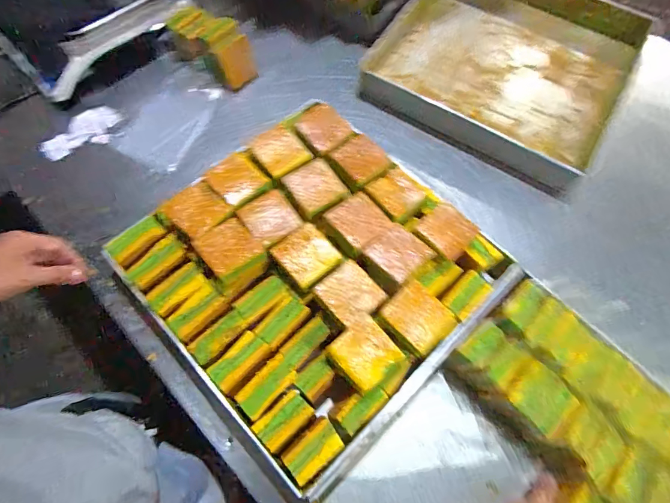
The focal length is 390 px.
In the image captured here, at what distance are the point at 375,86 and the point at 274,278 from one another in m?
0.443

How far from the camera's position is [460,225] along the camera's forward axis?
58.9 cm

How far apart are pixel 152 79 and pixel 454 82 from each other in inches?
24.46

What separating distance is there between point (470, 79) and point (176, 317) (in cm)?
75.1

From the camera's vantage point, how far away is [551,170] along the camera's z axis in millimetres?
744

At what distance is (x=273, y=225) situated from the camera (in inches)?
21.74

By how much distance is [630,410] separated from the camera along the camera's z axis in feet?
1.706

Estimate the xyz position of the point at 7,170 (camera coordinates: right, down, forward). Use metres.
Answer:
(-0.611, -0.150, 0.691)

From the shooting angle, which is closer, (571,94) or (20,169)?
(20,169)

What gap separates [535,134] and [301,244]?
532mm

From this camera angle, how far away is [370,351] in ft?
1.617

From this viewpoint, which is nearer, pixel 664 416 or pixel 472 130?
pixel 664 416

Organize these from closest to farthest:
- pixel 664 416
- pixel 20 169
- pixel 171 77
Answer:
pixel 664 416 → pixel 20 169 → pixel 171 77

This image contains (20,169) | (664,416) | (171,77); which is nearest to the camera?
(664,416)

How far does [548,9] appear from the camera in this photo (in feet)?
3.035

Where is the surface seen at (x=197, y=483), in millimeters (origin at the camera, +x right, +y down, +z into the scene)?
(-212, 357, 585)

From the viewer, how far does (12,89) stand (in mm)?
728

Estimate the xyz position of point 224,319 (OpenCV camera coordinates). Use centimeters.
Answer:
(-15.5, 9.5, 53.4)

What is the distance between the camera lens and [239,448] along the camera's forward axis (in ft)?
1.756

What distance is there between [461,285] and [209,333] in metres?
0.369

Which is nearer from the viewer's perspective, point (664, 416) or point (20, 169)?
point (664, 416)

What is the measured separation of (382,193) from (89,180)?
53.8 centimetres

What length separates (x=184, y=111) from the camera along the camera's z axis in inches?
29.62
